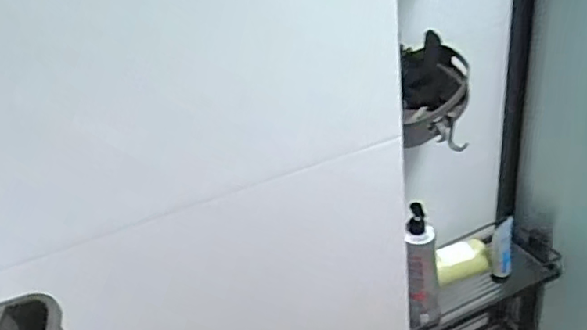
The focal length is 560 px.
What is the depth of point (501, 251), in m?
1.108
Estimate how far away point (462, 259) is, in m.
1.143
